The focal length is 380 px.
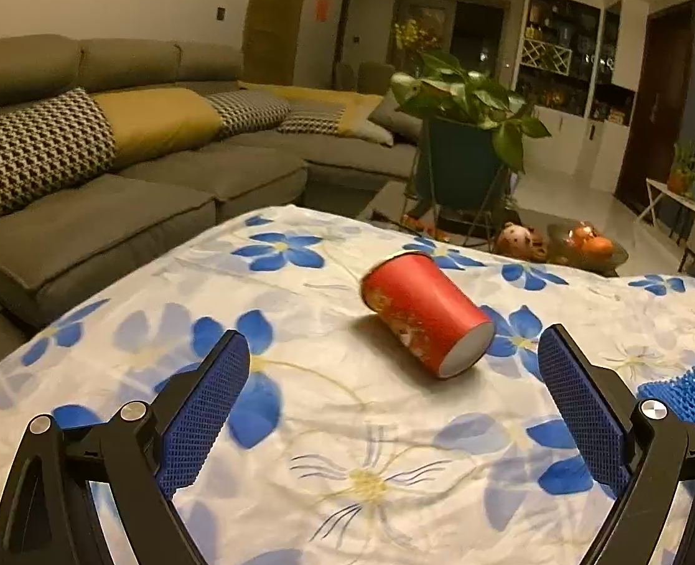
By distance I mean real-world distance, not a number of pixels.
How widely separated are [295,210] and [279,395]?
33.9cm

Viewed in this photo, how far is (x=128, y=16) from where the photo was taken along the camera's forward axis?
4.250 feet

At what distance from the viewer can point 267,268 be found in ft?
1.095

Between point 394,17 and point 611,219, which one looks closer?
point 611,219

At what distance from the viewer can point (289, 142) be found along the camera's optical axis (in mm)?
1701

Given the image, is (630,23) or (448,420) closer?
(448,420)

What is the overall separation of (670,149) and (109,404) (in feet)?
13.014

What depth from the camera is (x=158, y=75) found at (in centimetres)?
145.9

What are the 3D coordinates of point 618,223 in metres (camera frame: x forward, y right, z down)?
(2.523, 2.220, -0.433)

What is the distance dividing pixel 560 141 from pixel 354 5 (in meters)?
3.322

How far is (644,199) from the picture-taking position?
2825 millimetres

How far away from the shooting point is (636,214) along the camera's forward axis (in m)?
2.782

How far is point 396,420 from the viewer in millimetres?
216

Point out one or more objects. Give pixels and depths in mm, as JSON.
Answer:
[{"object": "grey sectional sofa", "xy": [107, 208], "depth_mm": 812}, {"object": "table", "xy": [337, 507], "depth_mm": 167}, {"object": "green potted plant", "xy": [468, 115], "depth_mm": 526}]

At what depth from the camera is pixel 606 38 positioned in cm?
310.6

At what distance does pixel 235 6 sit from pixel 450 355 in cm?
275.7

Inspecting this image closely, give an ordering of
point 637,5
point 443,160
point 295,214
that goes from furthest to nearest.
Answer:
point 637,5 > point 443,160 > point 295,214

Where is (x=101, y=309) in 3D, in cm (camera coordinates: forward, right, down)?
(25.9, -19.9, 2.8)
